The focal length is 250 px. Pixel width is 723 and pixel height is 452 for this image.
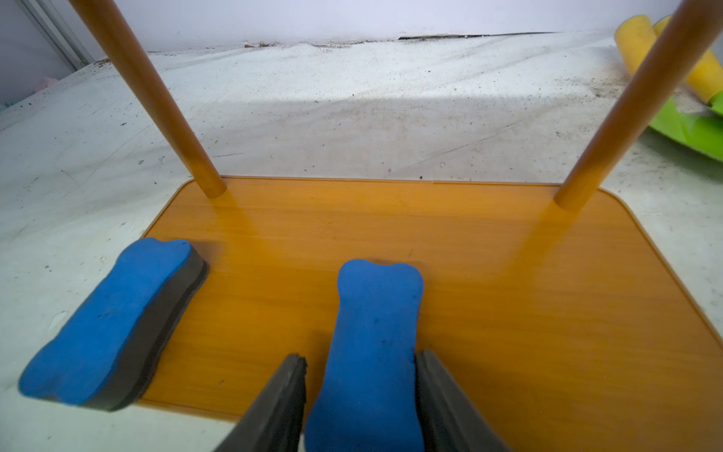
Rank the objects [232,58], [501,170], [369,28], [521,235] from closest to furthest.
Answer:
[521,235] < [501,170] < [369,28] < [232,58]

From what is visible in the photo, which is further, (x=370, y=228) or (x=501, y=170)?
(x=501, y=170)

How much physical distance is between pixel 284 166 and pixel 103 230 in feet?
0.462

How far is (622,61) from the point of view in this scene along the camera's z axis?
0.292m

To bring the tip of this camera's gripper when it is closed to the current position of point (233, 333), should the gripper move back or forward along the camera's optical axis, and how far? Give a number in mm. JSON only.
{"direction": "forward", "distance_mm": 30}

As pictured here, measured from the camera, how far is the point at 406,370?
9.2cm

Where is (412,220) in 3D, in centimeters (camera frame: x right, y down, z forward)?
(3.5, -0.1, 15.9)

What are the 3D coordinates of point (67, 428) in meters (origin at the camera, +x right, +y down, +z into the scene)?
(-0.131, 0.087, 0.114)

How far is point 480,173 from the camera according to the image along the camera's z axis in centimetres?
19.6

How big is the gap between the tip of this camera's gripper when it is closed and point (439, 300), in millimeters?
53

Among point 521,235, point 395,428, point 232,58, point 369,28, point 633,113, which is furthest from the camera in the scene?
point 232,58

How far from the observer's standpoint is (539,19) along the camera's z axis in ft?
1.110

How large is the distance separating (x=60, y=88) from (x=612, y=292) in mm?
670

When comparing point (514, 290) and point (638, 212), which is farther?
point (638, 212)

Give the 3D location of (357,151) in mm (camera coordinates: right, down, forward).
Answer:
(0, -59, 227)

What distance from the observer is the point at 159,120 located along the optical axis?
5.67 inches

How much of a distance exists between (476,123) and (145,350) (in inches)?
11.01

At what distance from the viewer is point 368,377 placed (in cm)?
9.0

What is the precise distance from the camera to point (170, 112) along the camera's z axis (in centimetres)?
14.3

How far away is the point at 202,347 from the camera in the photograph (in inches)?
4.81

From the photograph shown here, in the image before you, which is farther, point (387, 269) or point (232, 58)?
point (232, 58)

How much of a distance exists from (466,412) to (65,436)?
17.0 cm

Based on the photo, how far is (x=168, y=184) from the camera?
0.219 m

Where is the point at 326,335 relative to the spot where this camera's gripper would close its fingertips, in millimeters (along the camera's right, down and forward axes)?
(-15, 0, 26)

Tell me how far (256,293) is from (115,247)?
0.126 meters

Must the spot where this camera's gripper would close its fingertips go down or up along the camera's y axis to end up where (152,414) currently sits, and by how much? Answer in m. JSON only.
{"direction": "down", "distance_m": 0.031}

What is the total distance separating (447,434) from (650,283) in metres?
0.138
